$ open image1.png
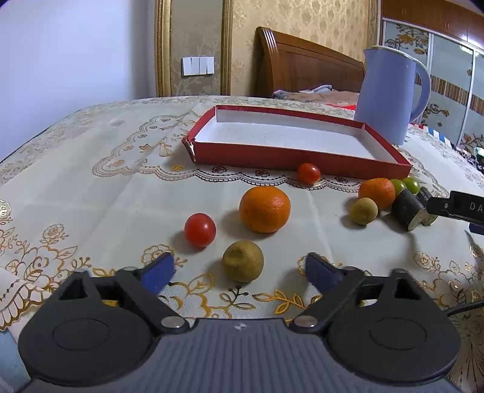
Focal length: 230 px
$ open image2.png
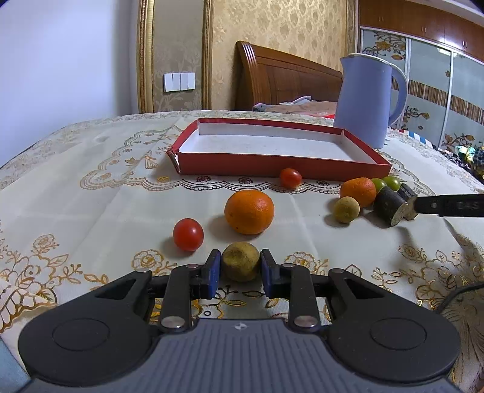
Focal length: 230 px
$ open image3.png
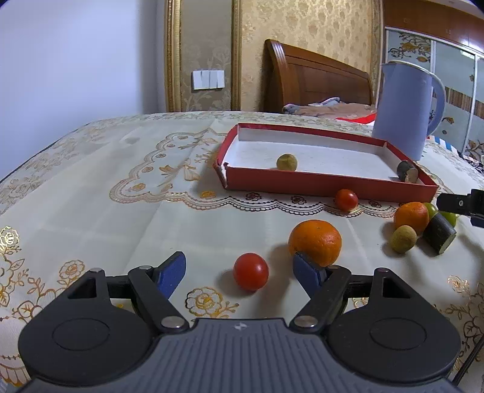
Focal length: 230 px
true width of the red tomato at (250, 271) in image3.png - 1 inch.
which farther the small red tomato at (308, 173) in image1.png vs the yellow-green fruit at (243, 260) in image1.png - The small red tomato.
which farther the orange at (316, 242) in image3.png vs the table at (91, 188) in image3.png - The table.
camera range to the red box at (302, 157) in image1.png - 11 inches.
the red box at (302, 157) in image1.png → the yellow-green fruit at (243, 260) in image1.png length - 7 inches.
